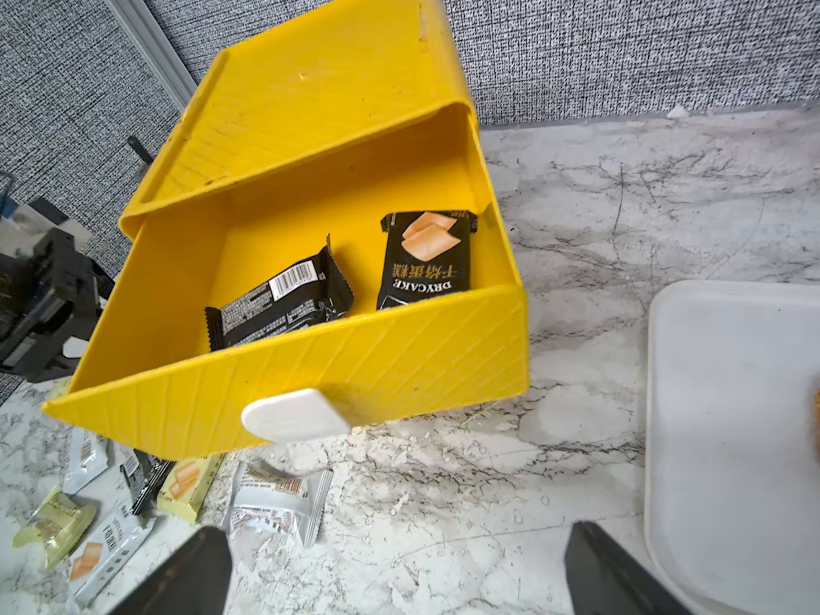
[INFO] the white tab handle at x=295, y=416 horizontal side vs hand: Left.
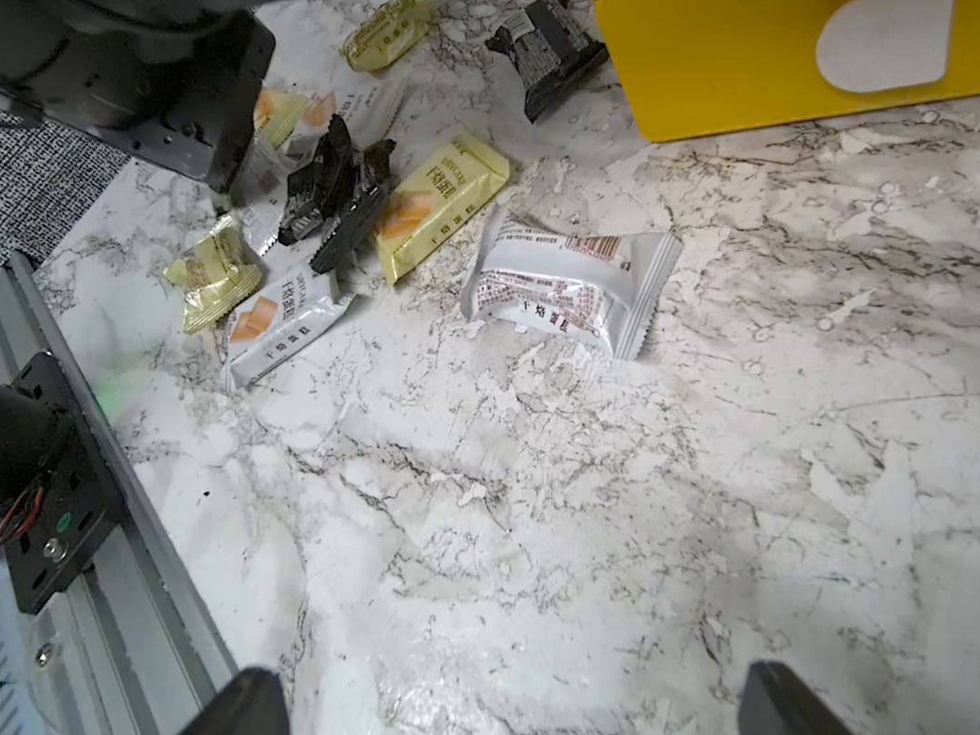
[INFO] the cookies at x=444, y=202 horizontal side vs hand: Left.
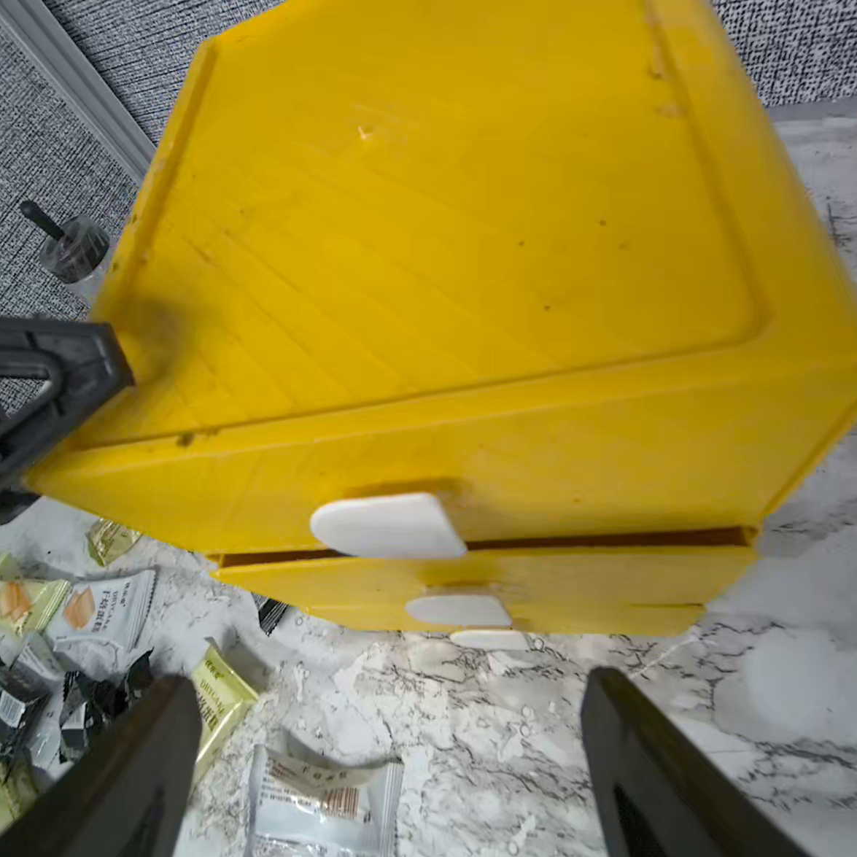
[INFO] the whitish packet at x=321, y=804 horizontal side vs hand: Left.
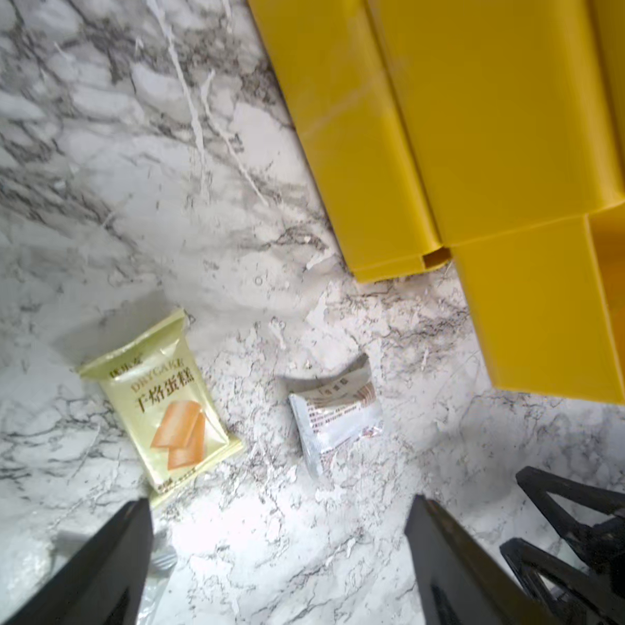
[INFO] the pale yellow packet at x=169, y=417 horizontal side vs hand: Left.
